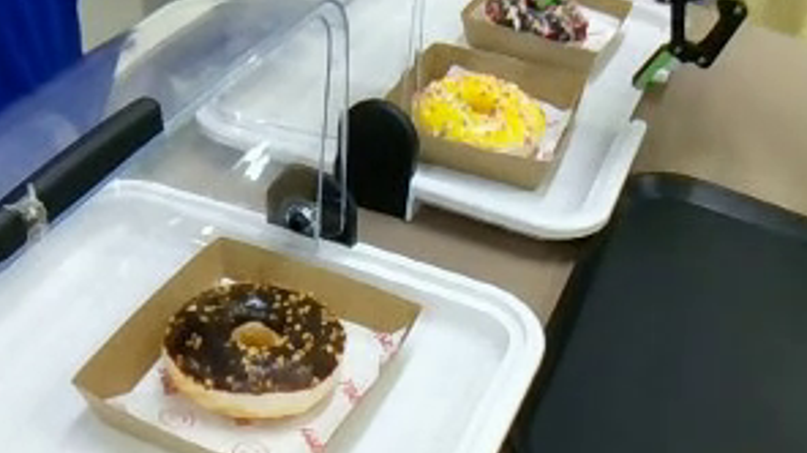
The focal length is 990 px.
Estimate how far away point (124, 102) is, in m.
0.36
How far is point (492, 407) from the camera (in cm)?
49.6
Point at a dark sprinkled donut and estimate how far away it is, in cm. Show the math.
Pixel: (252, 339)
Opposite edges: (164, 338), (344, 338)
Span in pixels = 344 - 164 = 180 px
Real span ≈ 9.2 cm
Distance = focal length * real span / span in pixels = 990 * 9.2 / 180 = 50.6 cm
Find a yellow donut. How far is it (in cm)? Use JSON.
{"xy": [481, 110], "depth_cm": 68.4}
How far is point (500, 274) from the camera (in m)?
0.60
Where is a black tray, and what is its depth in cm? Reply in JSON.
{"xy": [748, 402], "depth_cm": 53.1}
